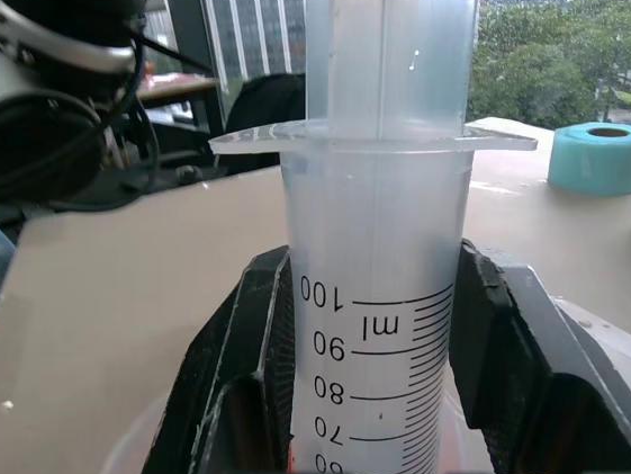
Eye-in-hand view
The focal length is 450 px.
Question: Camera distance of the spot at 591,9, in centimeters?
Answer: The spot at 591,9 sits about 87.6cm away.

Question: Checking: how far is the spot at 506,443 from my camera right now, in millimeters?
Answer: About 65mm from the camera.

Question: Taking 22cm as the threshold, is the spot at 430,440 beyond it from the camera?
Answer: No

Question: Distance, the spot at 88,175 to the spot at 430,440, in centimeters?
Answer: Roughly 21.3cm.

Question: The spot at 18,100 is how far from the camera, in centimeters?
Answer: 19.8cm, roughly.

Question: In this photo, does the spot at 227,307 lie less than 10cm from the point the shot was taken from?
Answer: Yes

